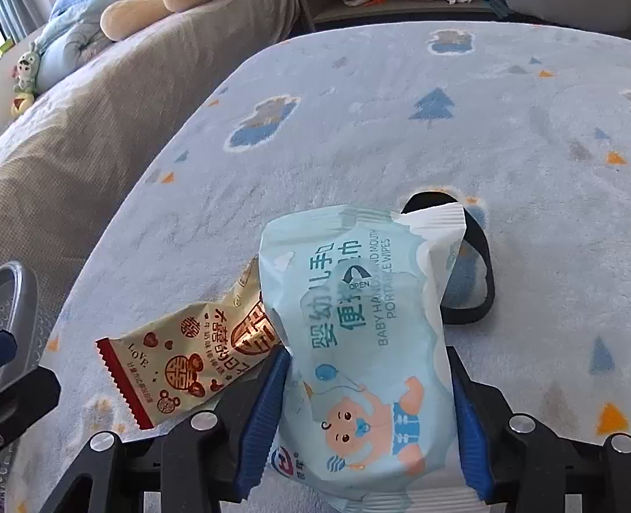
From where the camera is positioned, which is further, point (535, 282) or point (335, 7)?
point (335, 7)

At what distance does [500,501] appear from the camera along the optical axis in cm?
5.5

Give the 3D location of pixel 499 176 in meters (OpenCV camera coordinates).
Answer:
(0.107, -0.048, 0.187)

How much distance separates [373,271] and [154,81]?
0.867m

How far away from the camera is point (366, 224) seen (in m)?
0.121

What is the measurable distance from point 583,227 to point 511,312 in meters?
0.069

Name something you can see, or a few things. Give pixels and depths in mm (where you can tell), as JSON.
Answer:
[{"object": "black band", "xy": [473, 283]}, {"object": "red-and-cream snack wrapper", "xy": [188, 358], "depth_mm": 152}, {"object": "blue patterned blanket", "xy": [596, 164], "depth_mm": 171}]

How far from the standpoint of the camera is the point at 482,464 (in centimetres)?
6.2

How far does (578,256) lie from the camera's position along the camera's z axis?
14.2 centimetres

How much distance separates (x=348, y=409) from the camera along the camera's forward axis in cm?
9.3

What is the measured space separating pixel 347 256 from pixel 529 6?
2.693ft

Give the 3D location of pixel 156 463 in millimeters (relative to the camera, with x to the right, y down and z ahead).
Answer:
(-39, 47, 68)

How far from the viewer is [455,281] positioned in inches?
6.17

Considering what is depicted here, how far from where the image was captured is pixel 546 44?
11.34 inches

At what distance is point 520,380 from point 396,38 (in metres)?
0.393

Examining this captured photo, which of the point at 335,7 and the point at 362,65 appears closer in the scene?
the point at 362,65

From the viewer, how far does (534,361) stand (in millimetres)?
122

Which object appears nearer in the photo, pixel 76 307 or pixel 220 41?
pixel 76 307
